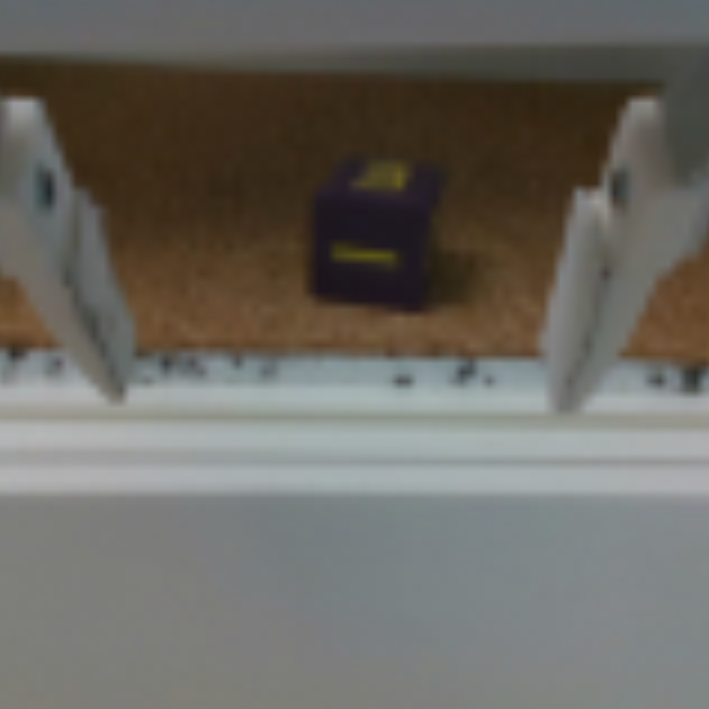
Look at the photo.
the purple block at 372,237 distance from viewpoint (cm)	27.2
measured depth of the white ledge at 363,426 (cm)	25.2
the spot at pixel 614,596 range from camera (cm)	20.4
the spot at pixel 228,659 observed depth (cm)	19.4
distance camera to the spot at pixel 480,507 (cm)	22.6
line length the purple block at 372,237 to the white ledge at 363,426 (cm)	5.7
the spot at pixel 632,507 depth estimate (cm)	22.8
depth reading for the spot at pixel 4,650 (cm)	19.4
